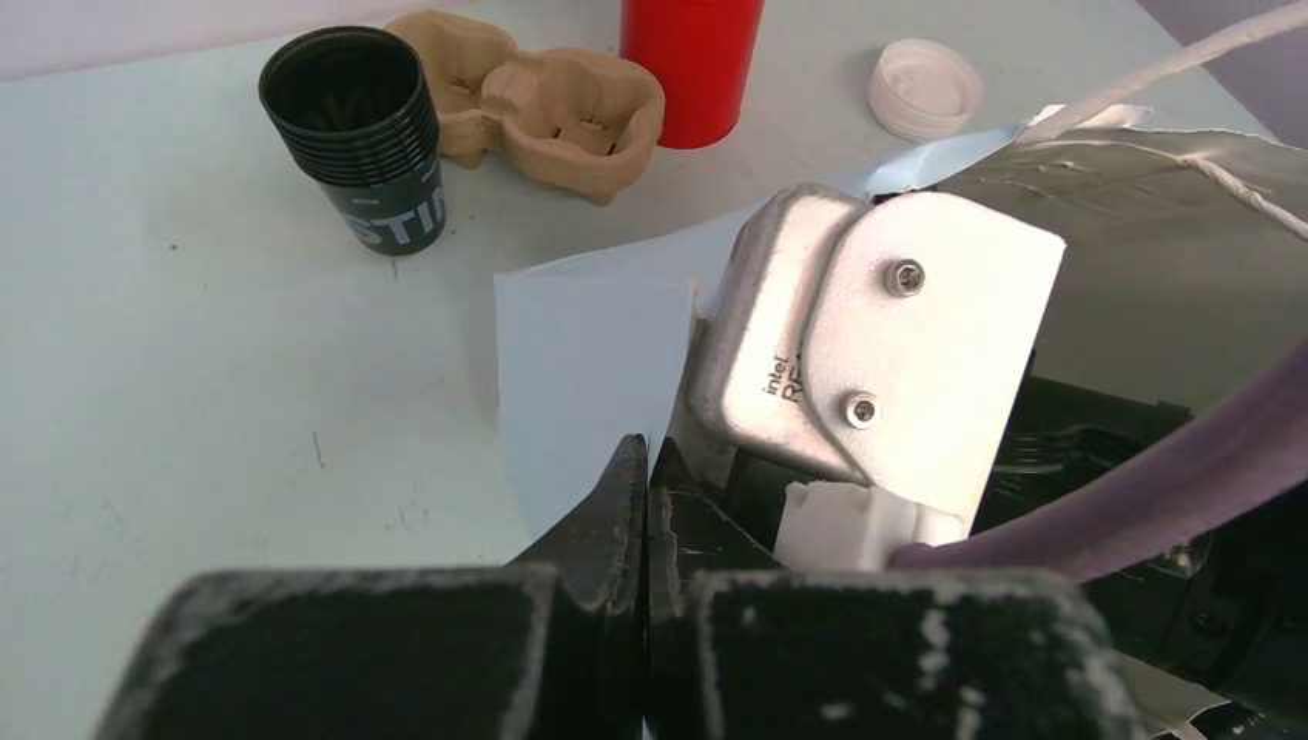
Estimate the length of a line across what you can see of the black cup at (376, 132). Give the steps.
Actual size ~ 8.3 cm
Edge pixels: (307, 173), (431, 102)
Apparent size = sqrt((431 - 307)**2 + (173 - 102)**2) = 143 px
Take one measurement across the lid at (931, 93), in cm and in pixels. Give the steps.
Actual size ~ 9.2 cm
Edge pixels: (874, 74), (976, 109)
Apparent size = sqrt((976 - 874)**2 + (109 - 74)**2) = 108 px
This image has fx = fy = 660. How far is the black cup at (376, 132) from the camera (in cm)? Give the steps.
Depth = focal length * actual size / apparent size = 660 * 8.3 / 143 = 38.3 cm
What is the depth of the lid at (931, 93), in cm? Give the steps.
Depth = focal length * actual size / apparent size = 660 * 9.2 / 108 = 56.2 cm
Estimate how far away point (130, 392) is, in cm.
41.7
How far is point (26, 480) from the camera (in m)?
0.39
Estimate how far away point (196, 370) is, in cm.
42.7
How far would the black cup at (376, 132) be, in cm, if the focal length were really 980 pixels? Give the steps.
Depth = focal length * actual size / apparent size = 980 * 8.3 / 143 = 56.9 cm
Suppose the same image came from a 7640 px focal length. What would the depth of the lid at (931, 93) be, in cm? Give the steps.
Depth = focal length * actual size / apparent size = 7640 * 9.2 / 108 = 650.8 cm
